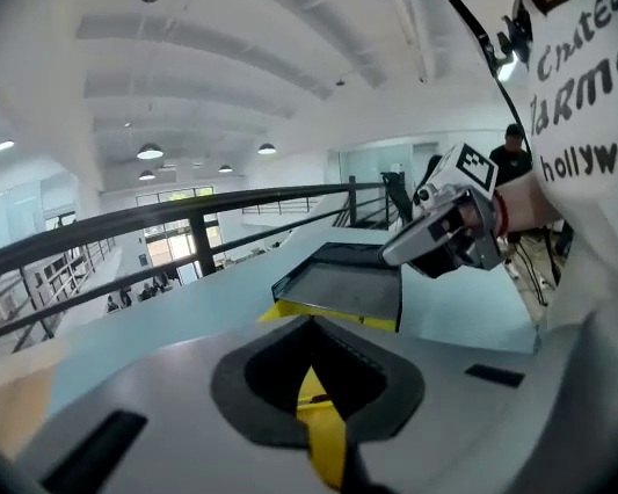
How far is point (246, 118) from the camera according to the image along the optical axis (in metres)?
4.323

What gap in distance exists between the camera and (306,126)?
4636 millimetres

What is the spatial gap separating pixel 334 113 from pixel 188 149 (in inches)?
190.69

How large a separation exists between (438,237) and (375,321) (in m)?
0.140

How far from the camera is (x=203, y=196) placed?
628 mm

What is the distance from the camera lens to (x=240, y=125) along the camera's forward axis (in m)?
4.589

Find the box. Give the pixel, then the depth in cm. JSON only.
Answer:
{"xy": [339, 288], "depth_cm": 30.1}

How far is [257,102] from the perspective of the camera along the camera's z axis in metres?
3.771

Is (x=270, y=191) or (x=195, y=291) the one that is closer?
(x=195, y=291)

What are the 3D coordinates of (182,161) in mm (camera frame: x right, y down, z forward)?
(-4341, -2845, 4811)

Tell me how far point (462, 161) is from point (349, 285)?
25.2 centimetres

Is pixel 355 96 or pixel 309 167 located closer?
pixel 355 96

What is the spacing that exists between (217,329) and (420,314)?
0.390 m

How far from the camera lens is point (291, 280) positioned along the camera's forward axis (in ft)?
1.111

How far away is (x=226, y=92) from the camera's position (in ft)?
9.921

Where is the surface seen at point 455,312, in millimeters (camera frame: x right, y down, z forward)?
(270, 127, 262)

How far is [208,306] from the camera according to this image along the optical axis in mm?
390

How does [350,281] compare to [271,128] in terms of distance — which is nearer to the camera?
[350,281]
